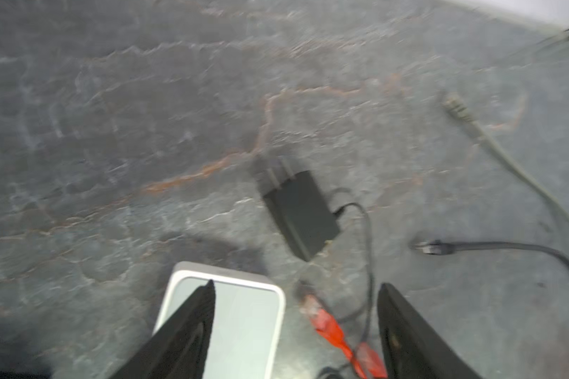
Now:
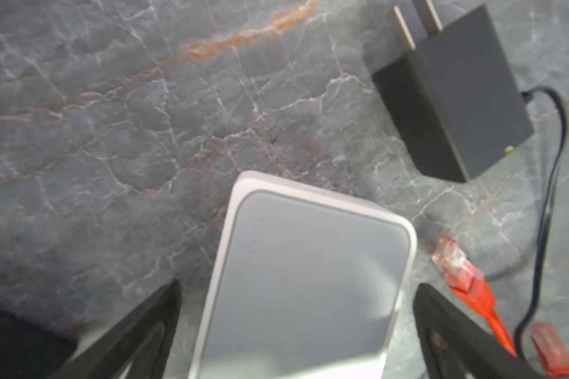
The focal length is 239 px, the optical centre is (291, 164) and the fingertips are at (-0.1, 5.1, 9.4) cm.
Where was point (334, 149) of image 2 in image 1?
[239, 243]
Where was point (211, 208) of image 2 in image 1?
[152, 290]
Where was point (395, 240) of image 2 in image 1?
[272, 301]
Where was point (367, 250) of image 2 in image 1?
[256, 309]
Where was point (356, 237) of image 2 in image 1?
[248, 301]
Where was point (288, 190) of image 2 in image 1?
[206, 275]
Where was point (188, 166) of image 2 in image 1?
[138, 262]
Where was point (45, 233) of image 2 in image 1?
[16, 322]
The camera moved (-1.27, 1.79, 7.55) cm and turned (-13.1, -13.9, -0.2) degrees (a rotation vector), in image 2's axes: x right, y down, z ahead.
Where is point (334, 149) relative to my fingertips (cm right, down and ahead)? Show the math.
Match in image 1: (239, 243)
Lens distortion: small
With the camera's turn undone = (239, 243) rotated by (13.1, 13.9, 0.2) degrees = (299, 184)
Shift in x = 299 - 334 = -35 px
Pixels from centre = 299 - 291 = 8 px
Depth = (focal length * move right - pixels from centre * move ahead) / shift = (239 * (-1.27) - 8 * 7.55) / (-35) = (-303.53 - 60.4) / (-35) = -363.93 / (-35) = 10.4 cm
Right of the camera = (x - centre x) * depth / focal length = (334 - 291) * 10.4 / 239 = 1.9 cm
Down from the camera = (y - centre y) * depth / focal length = (149 - 164) * 10.4 / 239 = -0.7 cm
From the fingertips = (right, down, depth) - fingertips = (1.9, -0.7, 10.4) - (-0.1, 5.1, 9.4) = (2.0, -5.8, 1.0) cm
Would the fingertips close on that exact spot? no
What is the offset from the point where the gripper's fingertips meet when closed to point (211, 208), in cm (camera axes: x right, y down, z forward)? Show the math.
Match in image 1: (152, 290)
Lens distortion: small
With the camera's turn undone = (152, 290) rotated by (13.1, 13.9, 0.2) degrees = (229, 218)
Shift in x = 229 - 211 = 18 px
Pixels from centre = 229 - 291 = -62 px
Depth = (focal length * move right - pixels from centre * move ahead) / shift = (239 * (-1.27) - (-62) * 7.55) / 18 = (-303.53 - (-468.1)) / 18 = 164.57 / 18 = 9.1 cm
Right of the camera = (x - centre x) * depth / focal length = (211 - 291) * 9.1 / 239 = -3.0 cm
Down from the camera = (y - centre y) * depth / focal length = (208 - 164) * 9.1 / 239 = 1.7 cm
From the fingertips = (right, down, depth) - fingertips = (-3.0, 1.7, 9.1) - (-0.1, 5.1, 9.4) = (-2.9, -3.4, -0.3) cm
Would the fingertips close on that exact spot? no
